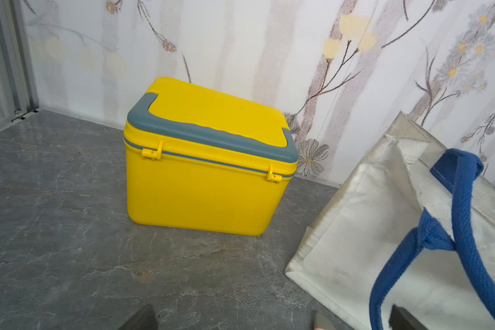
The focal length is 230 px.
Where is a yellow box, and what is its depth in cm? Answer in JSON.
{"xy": [211, 151], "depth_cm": 27.7}
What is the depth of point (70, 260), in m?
0.245
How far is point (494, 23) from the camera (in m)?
0.464
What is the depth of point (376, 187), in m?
0.231
